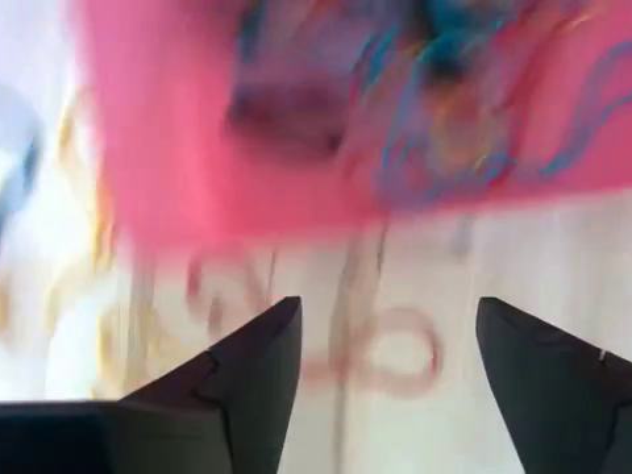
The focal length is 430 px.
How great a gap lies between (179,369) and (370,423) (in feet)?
0.581

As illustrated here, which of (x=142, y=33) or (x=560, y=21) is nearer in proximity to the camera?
(x=560, y=21)

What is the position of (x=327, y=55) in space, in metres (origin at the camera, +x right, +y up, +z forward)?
(0.006, 0.090, 0.213)

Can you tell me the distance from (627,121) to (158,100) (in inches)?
9.30

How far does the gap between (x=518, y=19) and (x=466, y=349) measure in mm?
165

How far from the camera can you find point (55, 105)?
0.781 ft

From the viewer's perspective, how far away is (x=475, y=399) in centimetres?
21.2

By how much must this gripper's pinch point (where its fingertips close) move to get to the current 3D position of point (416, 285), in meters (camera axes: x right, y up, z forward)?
(0.032, -0.004, 0.107)

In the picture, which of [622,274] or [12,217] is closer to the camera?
[622,274]

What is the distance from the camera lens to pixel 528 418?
0.078 metres

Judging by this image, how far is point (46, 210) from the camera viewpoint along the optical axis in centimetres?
24.1

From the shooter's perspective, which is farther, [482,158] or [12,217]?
[12,217]

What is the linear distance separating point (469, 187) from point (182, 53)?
161 millimetres

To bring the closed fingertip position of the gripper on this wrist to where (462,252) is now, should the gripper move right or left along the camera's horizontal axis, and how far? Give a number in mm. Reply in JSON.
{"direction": "right", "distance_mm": 55}

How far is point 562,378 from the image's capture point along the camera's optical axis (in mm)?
66

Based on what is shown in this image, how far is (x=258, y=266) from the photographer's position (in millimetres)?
226

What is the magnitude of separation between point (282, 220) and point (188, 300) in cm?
6.6

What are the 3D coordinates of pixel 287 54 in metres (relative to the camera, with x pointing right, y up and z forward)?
(-0.014, 0.091, 0.216)

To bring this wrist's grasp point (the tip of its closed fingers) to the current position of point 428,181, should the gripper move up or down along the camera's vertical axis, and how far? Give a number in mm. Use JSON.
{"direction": "up", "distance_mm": 48}

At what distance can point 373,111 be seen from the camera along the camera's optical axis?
211 millimetres

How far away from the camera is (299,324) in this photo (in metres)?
0.101

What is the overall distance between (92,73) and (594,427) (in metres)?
0.262

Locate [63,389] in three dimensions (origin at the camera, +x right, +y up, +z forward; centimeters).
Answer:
(-13.7, -8.3, 24.3)

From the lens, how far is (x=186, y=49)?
0.223 meters

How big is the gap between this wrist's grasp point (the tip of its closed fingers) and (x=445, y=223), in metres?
0.117
